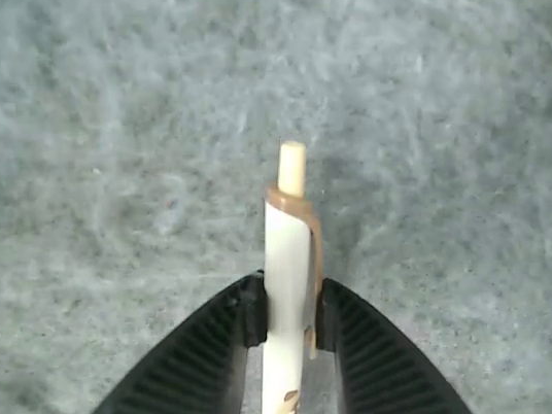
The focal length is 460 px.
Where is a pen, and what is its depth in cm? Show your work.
Position in the image: (289, 278)
Edge pixels: (268, 302), (315, 302)
Size in pixels = 315 − 268 = 47 px
Real size ≈ 1.3 cm
Depth = focal length × real size ÷ size in pixels = 460 × 1.3 ÷ 47 = 12.7 cm
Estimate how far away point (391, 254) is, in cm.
13.4
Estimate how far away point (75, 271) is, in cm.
13.3
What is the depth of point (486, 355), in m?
0.146
